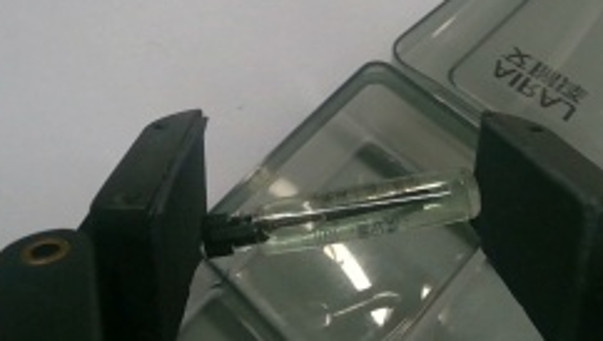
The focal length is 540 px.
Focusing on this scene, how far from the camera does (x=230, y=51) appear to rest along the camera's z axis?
0.620 ft

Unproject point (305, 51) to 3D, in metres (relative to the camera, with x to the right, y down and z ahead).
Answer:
(0.001, -0.042, 0.187)

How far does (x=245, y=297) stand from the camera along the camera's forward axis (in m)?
0.154

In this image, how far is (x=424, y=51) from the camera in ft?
0.573

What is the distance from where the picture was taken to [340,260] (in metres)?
0.157

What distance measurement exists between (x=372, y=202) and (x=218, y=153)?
0.098 meters

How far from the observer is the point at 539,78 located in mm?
164

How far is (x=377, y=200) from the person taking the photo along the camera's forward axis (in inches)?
3.33

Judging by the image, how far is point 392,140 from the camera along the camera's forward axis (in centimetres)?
17.0

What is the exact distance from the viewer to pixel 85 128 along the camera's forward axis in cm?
18.0

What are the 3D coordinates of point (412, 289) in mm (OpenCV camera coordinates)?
(30, 33, 153)

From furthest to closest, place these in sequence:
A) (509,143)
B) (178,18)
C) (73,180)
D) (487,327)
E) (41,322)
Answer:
1. (178,18)
2. (73,180)
3. (487,327)
4. (509,143)
5. (41,322)

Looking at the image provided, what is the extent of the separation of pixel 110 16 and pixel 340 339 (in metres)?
0.141

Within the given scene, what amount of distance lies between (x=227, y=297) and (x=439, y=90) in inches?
3.22

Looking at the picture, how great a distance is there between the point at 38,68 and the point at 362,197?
0.508 ft

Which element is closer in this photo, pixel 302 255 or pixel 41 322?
pixel 41 322

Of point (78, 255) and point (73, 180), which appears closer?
point (78, 255)
